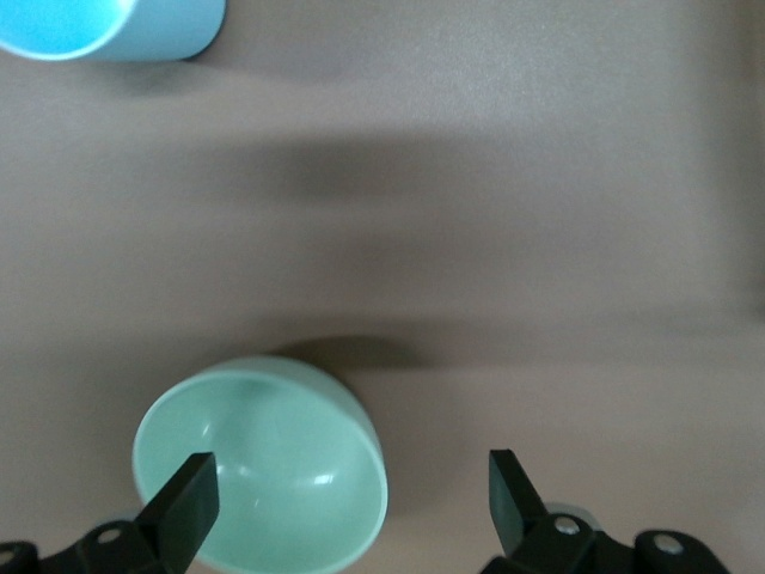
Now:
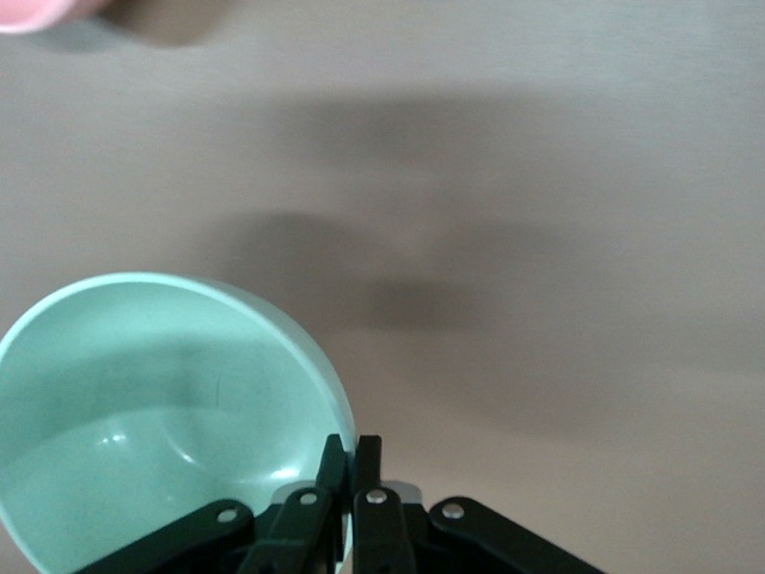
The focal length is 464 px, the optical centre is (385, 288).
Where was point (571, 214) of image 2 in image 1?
[277, 281]
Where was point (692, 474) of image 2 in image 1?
[440, 505]
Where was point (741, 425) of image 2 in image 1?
[465, 456]
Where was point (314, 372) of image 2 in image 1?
moved
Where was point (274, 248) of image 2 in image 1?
[20, 329]
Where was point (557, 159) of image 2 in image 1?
[254, 234]
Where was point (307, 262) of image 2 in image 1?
[56, 340]
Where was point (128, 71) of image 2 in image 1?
out of view
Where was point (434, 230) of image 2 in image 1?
[164, 303]
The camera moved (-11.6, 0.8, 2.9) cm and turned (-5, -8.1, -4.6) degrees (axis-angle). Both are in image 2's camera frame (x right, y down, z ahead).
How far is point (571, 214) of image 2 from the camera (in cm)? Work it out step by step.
In image 1: (277, 281)
Lens distortion: small
With the camera's turn undone = (277, 281) rotated by (5, 8.1, 4.6) degrees = (346, 235)
Shift in x = 346 - 571 = -225 px
Pixels from centre = 346 - 385 = -39 px
Depth = (focal length × move right - pixels from centre × move ahead) / shift = (464 × (-11.6) - (-39) × 2.9) / (-225) = (-5382.4 - (-113.1)) / (-225) = -5269.3 / (-225) = 23.4 cm
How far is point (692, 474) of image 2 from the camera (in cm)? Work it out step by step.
In image 1: (440, 505)
Lens distortion: small
With the camera's turn undone = (440, 505) rotated by (5, 8.1, 4.6) degrees = (489, 468)
Shift in x = 489 - 692 = -203 px
Pixels from centre = 489 - 385 = 104 px
Depth = (focal length × move right - pixels from centre × move ahead) / shift = (464 × (-11.6) - 104 × 2.9) / (-203) = (-5382.4 - 301.6) / (-203) = -5684 / (-203) = 28.0 cm
